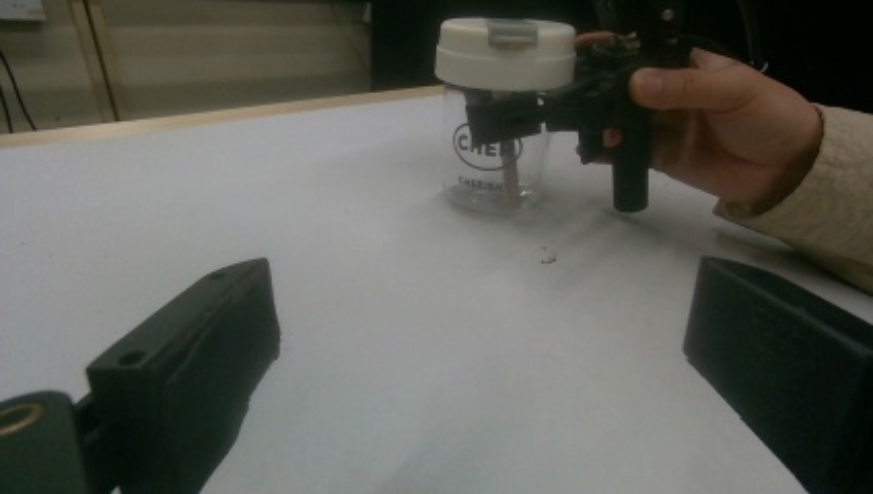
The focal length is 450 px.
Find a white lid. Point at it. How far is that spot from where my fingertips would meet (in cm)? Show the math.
Where the fingertips would meet: at (474, 276), depth ≈ 11.4 cm
White lid: at (499, 54), depth ≈ 24.2 cm
Forward = object depth - fingertip depth = 24.2 - 11.4 = 12.8 cm
Right of the fingertips ≈ 2.4 cm
Down from the fingertips ≈ -11.2 cm
Distance = √(forward² + right² + down²) = √(12.8² + 2.4² + (-11.2)²) = 17.2 cm
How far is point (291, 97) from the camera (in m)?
1.69
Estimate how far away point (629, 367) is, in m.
0.20
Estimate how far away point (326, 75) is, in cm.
174.4
